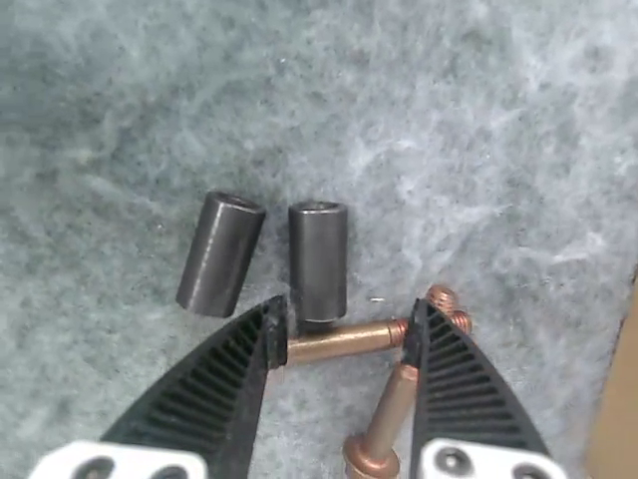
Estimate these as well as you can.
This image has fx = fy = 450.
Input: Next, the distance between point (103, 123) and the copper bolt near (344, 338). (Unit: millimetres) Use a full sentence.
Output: The straight-line distance between point (103, 123) and the copper bolt near (344, 338) is 98 mm.
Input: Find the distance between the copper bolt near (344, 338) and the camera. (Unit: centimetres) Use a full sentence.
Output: The distance between the lens and the copper bolt near (344, 338) is 14.7 cm.
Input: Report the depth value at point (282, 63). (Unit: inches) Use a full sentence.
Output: From where the picture was taken, point (282, 63) is about 5.3 in away.
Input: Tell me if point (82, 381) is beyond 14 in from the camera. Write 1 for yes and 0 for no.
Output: 0
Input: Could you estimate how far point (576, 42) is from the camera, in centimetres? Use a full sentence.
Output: The distance from the camera to point (576, 42) is 13.9 cm.
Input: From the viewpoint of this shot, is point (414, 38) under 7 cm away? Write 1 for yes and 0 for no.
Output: 0
